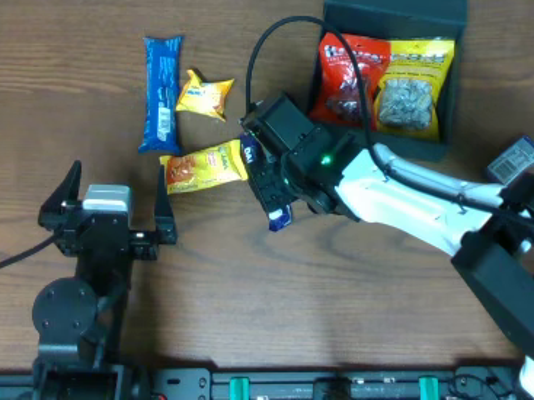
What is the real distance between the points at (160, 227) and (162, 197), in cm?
3.3
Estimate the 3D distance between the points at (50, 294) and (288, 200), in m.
0.307
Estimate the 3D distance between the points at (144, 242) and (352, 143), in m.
0.240
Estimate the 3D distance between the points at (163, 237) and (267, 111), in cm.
18.8
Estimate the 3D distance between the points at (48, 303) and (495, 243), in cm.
39.0
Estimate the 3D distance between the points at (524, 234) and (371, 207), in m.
0.145
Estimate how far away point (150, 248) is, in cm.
69.8
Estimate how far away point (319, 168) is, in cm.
65.6
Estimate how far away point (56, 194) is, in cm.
70.2
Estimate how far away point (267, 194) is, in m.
0.802
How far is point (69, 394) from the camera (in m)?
0.623
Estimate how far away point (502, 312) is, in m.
0.473
